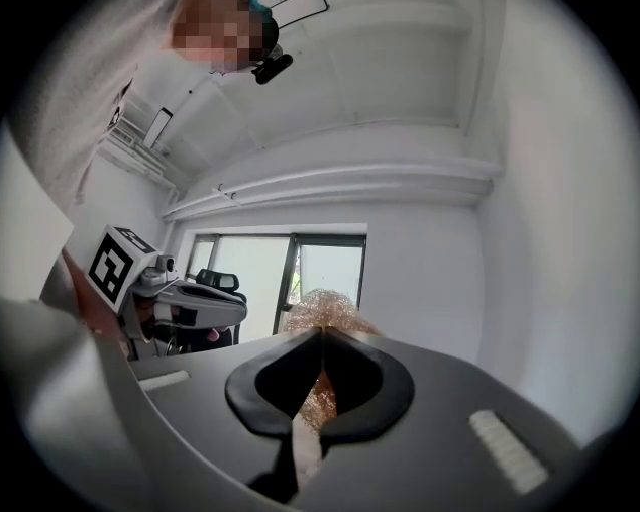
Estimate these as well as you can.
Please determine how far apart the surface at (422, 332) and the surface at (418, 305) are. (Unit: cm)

Close to 21.3cm.

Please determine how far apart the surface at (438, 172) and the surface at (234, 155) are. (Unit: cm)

Close to 311.3cm.

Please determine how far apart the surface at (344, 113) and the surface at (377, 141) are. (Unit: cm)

Close to 64.2cm.

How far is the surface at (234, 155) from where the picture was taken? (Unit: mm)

2311mm from the camera.

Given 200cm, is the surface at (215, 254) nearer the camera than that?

No.

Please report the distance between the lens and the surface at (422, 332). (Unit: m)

The camera is 0.957m from the surface at (422, 332).

